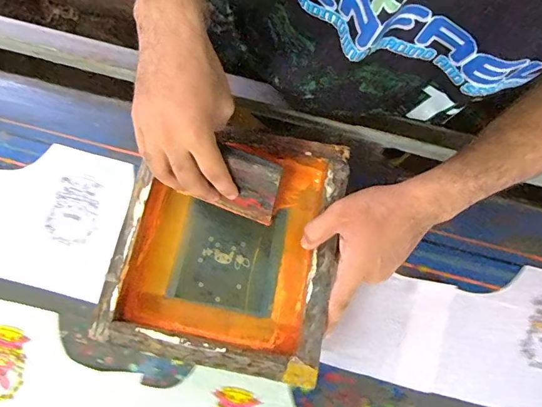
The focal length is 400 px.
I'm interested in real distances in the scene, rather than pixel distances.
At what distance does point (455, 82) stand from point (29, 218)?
473 mm

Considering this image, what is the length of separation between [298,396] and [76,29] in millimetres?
1431

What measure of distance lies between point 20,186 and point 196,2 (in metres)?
0.308

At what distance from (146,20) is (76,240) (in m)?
0.267

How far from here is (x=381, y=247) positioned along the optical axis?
380 millimetres

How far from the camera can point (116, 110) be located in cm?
49.0

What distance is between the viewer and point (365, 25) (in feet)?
0.956

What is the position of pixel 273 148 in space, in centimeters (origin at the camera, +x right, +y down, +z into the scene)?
(0.3, -5.9, 43.3)

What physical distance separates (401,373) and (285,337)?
150 mm

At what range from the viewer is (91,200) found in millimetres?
476

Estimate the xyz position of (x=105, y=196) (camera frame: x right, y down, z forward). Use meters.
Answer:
(-0.195, -0.008, 0.477)

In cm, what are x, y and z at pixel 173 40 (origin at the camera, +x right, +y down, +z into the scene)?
(-7.9, -13.2, 32.7)

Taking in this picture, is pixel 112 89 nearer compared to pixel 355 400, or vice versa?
pixel 355 400

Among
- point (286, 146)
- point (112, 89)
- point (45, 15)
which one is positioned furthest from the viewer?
point (45, 15)

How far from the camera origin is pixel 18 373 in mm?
460

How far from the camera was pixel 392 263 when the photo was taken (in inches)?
15.47

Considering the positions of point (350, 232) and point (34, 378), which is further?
point (34, 378)

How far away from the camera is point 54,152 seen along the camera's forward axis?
47.9 cm

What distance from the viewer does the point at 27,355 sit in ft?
1.508

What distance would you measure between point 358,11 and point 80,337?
17.31 inches

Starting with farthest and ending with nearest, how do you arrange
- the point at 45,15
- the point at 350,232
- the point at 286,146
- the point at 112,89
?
the point at 45,15 > the point at 112,89 > the point at 286,146 > the point at 350,232

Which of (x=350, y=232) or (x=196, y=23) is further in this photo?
(x=350, y=232)

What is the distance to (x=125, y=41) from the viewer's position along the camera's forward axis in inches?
52.19
